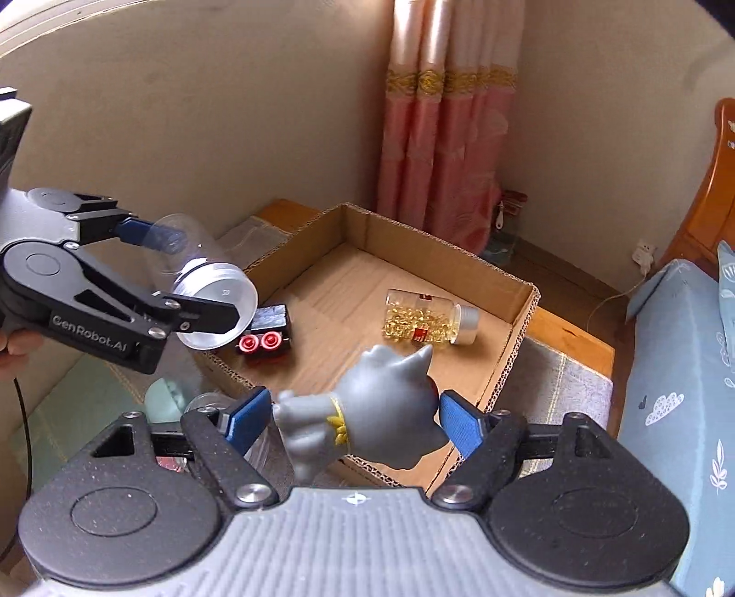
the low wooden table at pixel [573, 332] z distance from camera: 37.9 centimeters.
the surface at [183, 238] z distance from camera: 19.7 centimeters.
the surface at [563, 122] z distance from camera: 89.8 centimeters.
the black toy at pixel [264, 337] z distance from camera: 30.9 centimeters.
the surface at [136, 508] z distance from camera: 4.4 centimeters.
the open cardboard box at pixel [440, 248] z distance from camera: 36.7 centimeters.
